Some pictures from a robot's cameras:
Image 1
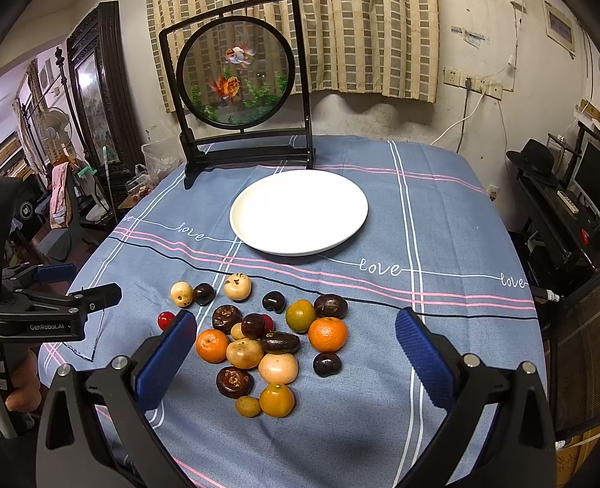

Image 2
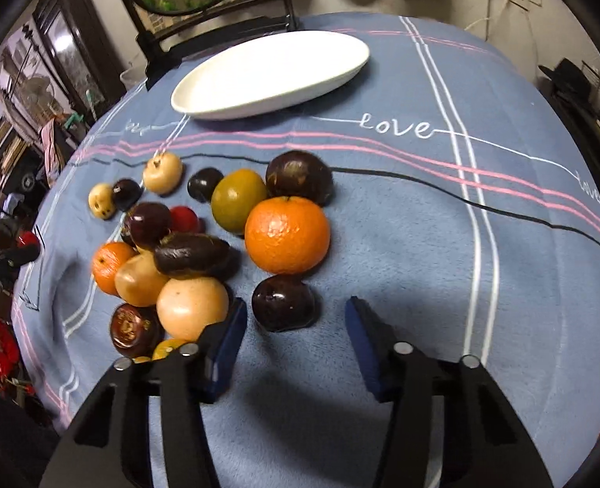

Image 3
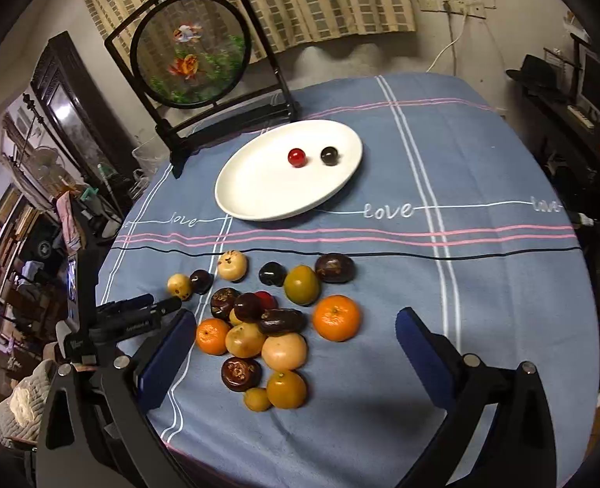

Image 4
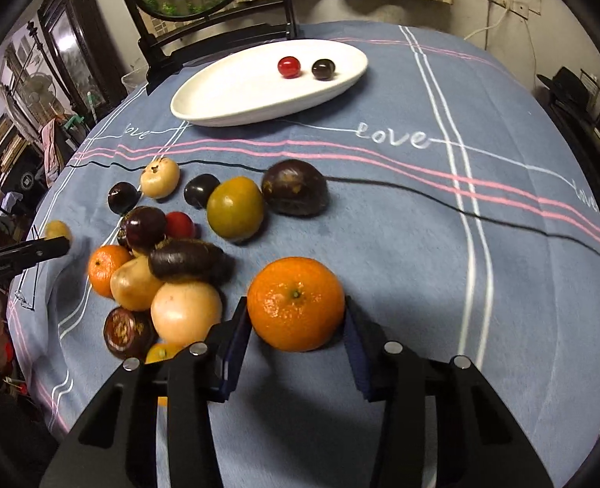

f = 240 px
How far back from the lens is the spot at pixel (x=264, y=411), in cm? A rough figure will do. 10
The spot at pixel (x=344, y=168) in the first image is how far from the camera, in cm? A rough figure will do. 56
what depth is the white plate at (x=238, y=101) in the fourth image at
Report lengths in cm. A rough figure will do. 25
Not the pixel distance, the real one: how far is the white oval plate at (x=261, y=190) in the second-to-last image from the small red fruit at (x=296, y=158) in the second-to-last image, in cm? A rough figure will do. 8
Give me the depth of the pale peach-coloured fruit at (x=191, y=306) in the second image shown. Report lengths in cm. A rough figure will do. 11
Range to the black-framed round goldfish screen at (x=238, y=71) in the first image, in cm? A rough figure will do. 44
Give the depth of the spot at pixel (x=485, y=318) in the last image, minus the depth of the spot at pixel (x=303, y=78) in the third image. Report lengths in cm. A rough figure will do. -85
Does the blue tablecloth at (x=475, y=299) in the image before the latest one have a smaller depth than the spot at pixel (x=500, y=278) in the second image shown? no
